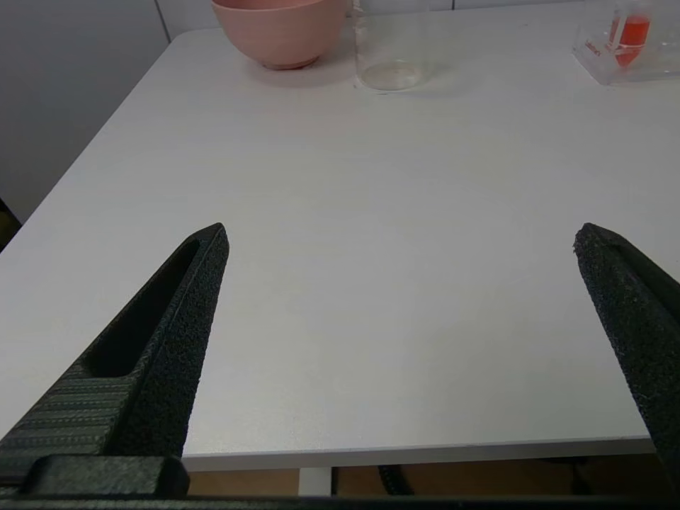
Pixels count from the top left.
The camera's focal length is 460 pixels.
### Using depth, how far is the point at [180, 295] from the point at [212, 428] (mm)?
159 mm

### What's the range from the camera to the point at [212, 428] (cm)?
22.9 cm

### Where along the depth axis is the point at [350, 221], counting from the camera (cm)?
32.4 cm

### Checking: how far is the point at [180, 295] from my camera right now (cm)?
9.4 cm

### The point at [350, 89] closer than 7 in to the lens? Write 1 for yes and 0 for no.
0

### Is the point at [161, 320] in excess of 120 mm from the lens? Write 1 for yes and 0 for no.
0

